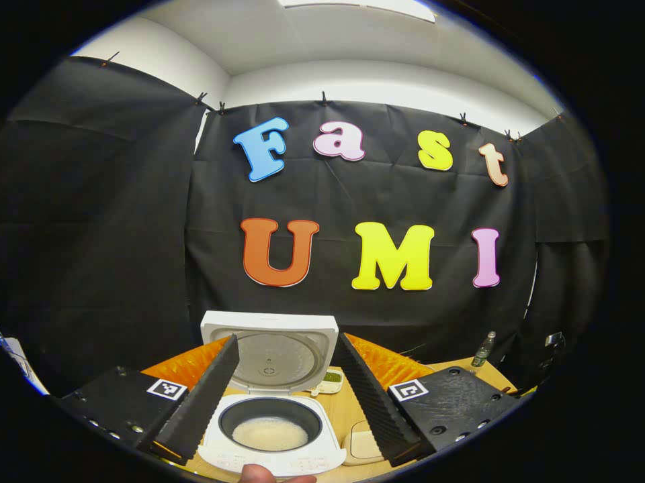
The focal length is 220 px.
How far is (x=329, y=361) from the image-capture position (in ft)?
1.139

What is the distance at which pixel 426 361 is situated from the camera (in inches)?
30.21

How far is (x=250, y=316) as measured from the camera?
0.327 meters

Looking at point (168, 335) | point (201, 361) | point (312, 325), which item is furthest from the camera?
point (168, 335)

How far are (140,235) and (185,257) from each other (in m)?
0.265

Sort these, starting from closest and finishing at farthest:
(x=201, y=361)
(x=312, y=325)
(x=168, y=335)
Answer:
(x=201, y=361), (x=312, y=325), (x=168, y=335)

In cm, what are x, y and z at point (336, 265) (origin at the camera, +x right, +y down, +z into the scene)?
(5.9, 11.2, 85.8)

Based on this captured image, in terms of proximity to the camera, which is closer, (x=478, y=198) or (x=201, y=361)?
(x=201, y=361)

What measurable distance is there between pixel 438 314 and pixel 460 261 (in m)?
0.275

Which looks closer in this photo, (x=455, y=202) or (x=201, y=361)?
(x=201, y=361)

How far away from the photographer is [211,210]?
2.779ft

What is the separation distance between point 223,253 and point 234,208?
0.229 meters

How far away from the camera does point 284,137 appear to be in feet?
2.870

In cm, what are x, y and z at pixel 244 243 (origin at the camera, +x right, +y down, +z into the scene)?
(-32.9, 0.8, 86.3)

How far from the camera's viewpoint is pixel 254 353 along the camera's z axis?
0.322 metres

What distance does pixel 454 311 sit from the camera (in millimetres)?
774

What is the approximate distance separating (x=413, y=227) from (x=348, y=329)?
0.555 metres

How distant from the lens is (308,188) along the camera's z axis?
2.865ft

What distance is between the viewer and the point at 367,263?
0.855m

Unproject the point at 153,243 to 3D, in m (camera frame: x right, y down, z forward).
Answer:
(-0.654, 0.005, 0.649)

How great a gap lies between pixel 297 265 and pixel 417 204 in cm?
59.0

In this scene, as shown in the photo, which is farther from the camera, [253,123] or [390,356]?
[253,123]

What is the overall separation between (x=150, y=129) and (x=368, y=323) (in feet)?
4.297
